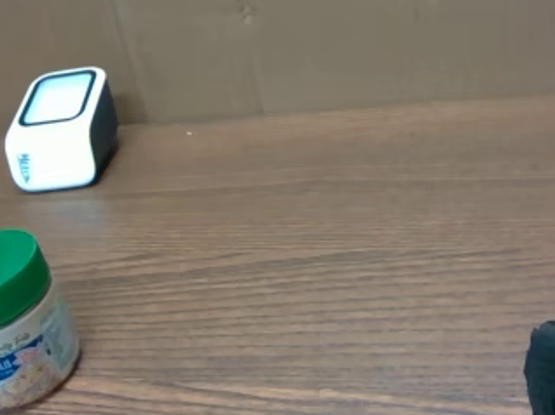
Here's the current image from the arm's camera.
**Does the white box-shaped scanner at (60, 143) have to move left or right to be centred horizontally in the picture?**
right

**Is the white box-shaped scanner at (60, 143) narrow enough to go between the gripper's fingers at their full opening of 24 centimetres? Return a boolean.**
True

